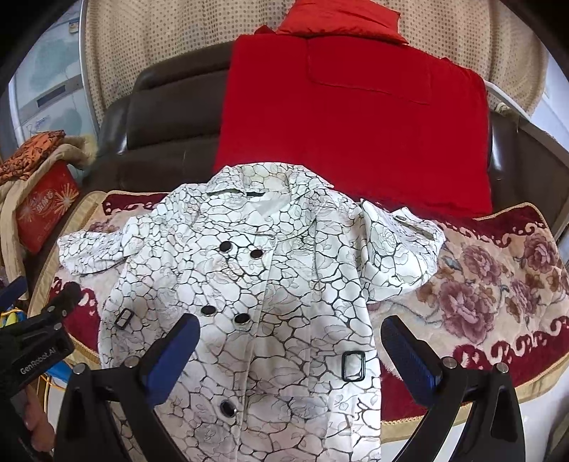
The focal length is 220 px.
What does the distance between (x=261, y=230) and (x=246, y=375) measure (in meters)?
0.241

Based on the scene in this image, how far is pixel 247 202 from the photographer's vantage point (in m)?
0.435

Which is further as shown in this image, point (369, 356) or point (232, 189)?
point (232, 189)

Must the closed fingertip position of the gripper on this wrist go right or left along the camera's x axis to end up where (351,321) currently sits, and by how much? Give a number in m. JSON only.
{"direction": "right", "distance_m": 0.078}

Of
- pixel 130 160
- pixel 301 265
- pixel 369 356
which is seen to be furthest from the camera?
pixel 130 160

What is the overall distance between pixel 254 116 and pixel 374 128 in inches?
12.42

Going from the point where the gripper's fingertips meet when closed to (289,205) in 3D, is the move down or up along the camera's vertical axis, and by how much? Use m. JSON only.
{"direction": "up", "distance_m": 0.124}

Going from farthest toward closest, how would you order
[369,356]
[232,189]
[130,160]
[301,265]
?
[130,160], [232,189], [301,265], [369,356]

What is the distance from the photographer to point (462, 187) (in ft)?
1.608

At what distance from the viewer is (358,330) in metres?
0.250

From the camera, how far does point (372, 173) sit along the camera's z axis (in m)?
0.513

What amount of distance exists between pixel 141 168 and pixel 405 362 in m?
0.812

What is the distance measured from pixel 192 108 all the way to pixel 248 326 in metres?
0.645

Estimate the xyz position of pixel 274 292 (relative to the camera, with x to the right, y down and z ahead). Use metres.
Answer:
(-0.020, 0.058, 0.291)

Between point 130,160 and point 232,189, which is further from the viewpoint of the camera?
point 130,160

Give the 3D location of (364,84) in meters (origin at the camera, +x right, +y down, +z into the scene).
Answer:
(0.203, -0.444, 0.438)

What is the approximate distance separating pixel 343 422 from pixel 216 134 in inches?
27.63

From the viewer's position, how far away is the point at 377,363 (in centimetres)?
22.4

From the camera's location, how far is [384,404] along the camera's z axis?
0.209 m

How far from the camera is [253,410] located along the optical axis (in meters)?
0.198

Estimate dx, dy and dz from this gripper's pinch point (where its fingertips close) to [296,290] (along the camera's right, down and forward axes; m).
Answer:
(0.009, 0.018, 0.162)

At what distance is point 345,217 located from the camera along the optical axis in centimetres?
34.1

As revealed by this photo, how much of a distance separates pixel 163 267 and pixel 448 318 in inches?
18.66

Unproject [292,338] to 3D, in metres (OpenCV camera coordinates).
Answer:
(0.005, 0.109, 0.252)

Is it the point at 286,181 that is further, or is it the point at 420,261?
the point at 286,181

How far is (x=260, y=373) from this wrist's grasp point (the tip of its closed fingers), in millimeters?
149

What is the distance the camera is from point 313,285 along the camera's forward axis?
0.291 metres
